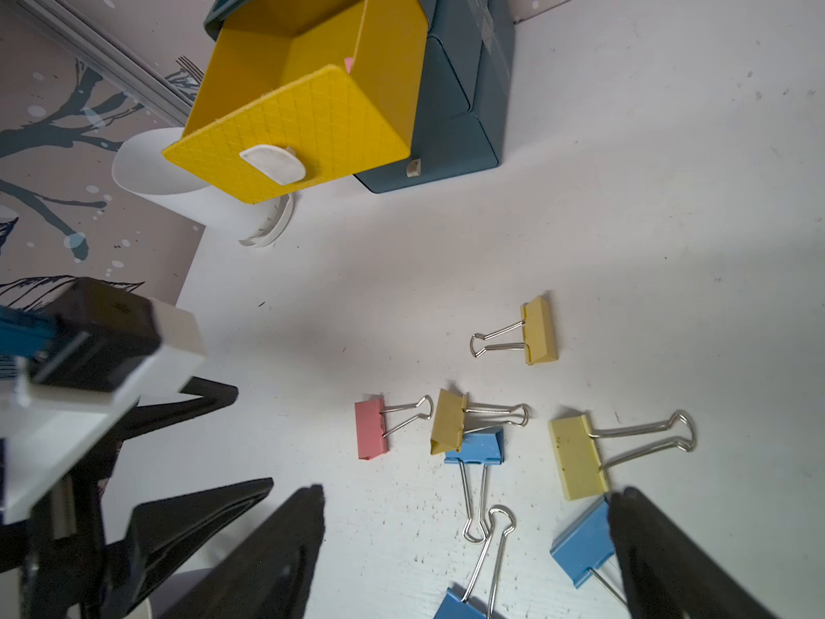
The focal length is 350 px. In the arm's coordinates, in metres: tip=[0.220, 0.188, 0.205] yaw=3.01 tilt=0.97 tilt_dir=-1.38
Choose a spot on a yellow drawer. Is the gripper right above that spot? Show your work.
Yellow drawer: pixel (312, 78)
Where the gripper would land: (573, 490)
Error right in the image ≈ -0.082 m
Error up in the image ≈ 0.190 m
Image right, in the arm's axes = (cos(yaw), sin(yaw)) = (cos(3.01), sin(3.01)) = (-0.991, 0.131)
Image up, in the arm's axes = (-sin(yaw), cos(yaw)) = (-0.131, -0.991)
Move = error right × image right + error up × image up = -0.082 × (-0.991, 0.131) + 0.190 × (-0.131, -0.991) = (0.056, -0.199) m
Goal = tip + move = (0.220, 0.188) + (0.056, -0.199) = (0.276, -0.011) m
Distance to move = √(0.056² + (-0.199)²) = 0.207 m
Lined up (within 0.02 m)? 0.207 ≥ 0.02, so no
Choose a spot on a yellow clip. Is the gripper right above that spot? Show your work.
Yellow clip: pixel (539, 346)
Where the gripper would land: (573, 490)
Error right in the image ≈ -0.016 m
Error up in the image ≈ 0.102 m
Image right, in the arm's axes = (cos(yaw), sin(yaw)) = (cos(3.01), sin(3.01)) = (-0.991, 0.131)
Image up, in the arm's axes = (-sin(yaw), cos(yaw)) = (-0.131, -0.991)
Move = error right × image right + error up × image up = -0.016 × (-0.991, 0.131) + 0.102 × (-0.131, -0.991) = (0.002, -0.103) m
Goal = tip + move = (0.220, 0.188) + (0.002, -0.103) = (0.222, 0.085) m
Distance to move = √(0.002² + (-0.103)²) = 0.103 m
Lined up (within 0.02 m)? 0.103 ≥ 0.02, so no
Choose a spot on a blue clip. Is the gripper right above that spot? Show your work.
Blue clip: pixel (583, 547)
Where the gripper would land: (573, 490)
Error right in the image ≈ 0.001 m
Error up in the image ≈ -0.032 m
Image right, in the arm's axes = (cos(yaw), sin(yaw)) = (cos(3.01), sin(3.01)) = (-0.991, 0.131)
Image up, in the arm's axes = (-sin(yaw), cos(yaw)) = (-0.131, -0.991)
Move = error right × image right + error up × image up = 0.001 × (-0.991, 0.131) + (-0.032) × (-0.131, -0.991) = (0.003, 0.032) m
Goal = tip + move = (0.220, 0.188) + (0.003, 0.032) = (0.223, 0.220) m
Distance to move = √(0.003² + 0.032²) = 0.032 m
Lined up (within 0.02 m)? 0.032 ≥ 0.02, so no
